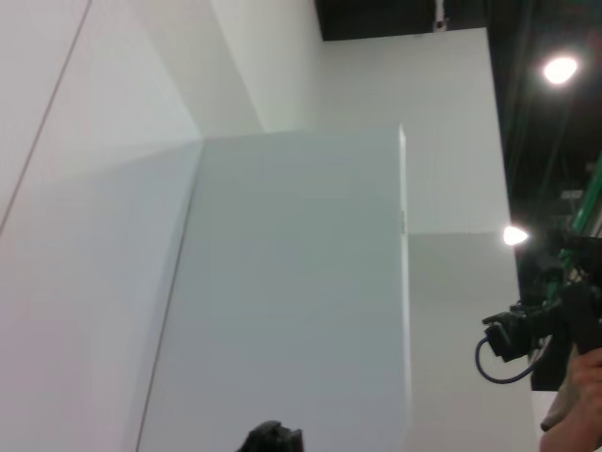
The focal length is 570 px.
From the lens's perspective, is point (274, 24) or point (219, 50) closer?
point (219, 50)

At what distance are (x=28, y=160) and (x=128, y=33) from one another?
10.30 inches

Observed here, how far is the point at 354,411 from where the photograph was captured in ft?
2.314

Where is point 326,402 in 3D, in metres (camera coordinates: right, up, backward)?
(0.040, -0.217, -0.718)

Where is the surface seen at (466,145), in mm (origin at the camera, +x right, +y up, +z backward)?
(592, 287, -1991)

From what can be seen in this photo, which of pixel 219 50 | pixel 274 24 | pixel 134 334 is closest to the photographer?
pixel 134 334

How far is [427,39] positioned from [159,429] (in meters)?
1.965

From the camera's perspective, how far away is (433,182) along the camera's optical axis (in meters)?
1.936

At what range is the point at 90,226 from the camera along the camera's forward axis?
66.2cm

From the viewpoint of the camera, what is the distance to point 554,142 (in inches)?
146.07

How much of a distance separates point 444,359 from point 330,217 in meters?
0.952

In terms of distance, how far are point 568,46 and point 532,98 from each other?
17.10 inches

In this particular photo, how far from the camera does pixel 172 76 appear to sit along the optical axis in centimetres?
87.0

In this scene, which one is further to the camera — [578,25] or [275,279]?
[578,25]

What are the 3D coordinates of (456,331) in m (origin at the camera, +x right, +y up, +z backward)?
(0.467, -0.298, -1.661)

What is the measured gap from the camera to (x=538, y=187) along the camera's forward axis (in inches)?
157.77

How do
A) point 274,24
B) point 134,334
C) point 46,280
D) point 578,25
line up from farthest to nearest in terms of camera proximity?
1. point 578,25
2. point 274,24
3. point 134,334
4. point 46,280

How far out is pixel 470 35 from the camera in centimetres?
225.6

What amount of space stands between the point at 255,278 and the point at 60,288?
0.283 m

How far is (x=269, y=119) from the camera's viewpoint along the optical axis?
141.4 cm

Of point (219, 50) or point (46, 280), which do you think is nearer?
point (46, 280)

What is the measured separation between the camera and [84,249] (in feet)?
2.135

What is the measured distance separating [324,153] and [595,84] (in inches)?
117.21
